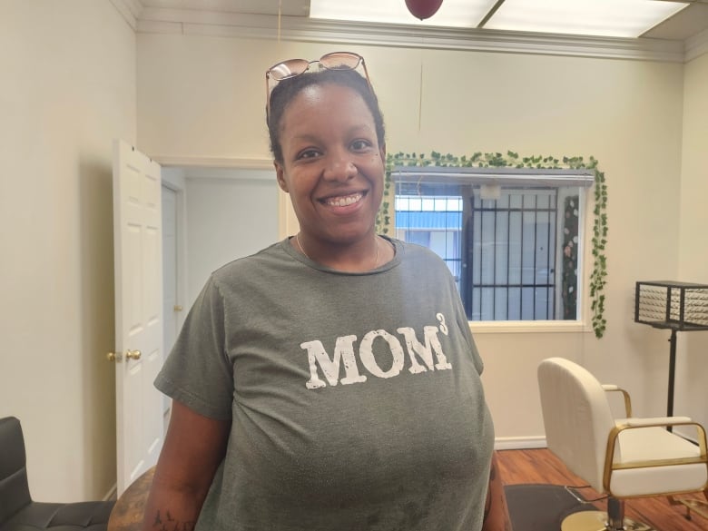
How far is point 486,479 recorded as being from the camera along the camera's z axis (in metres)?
0.67

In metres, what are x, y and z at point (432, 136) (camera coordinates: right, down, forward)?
(0.49, -0.80, 2.95)

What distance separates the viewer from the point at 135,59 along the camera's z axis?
2.69 meters

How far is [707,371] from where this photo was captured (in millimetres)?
2961

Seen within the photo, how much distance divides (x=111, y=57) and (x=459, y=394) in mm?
2523

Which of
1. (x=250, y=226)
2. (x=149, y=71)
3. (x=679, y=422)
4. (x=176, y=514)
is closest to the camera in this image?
(x=176, y=514)

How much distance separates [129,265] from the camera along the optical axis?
7.34 feet

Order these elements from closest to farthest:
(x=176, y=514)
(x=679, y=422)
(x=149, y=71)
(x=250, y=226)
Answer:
(x=176, y=514) → (x=679, y=422) → (x=149, y=71) → (x=250, y=226)

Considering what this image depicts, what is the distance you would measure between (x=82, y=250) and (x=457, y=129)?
219 centimetres

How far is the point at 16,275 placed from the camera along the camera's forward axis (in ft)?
5.27

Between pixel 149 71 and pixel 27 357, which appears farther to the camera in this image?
pixel 149 71

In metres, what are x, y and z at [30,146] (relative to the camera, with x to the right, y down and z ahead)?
(-1.15, -0.42, 1.70)

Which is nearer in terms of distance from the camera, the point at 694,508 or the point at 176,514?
the point at 176,514

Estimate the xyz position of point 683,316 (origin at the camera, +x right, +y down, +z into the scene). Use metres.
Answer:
(1.91, 0.29, 2.77)

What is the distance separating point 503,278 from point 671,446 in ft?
4.54

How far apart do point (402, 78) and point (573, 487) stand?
2.47m

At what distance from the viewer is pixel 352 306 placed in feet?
2.04

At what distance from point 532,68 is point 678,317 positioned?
175cm

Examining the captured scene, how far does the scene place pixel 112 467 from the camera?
7.98 ft

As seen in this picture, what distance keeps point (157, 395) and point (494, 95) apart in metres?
2.69

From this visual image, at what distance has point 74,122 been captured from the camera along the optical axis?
2033mm

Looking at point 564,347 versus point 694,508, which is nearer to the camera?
point 694,508

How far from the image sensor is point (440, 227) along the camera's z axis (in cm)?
310
